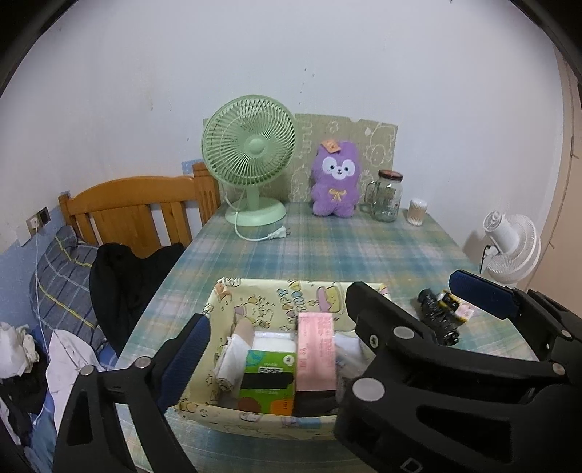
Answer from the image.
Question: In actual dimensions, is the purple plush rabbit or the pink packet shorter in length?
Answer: the pink packet

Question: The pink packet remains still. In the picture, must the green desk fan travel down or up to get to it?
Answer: down

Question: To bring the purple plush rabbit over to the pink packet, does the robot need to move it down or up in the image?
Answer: down

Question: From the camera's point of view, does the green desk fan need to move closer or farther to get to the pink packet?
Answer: closer

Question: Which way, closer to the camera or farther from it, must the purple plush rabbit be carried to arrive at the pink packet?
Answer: closer

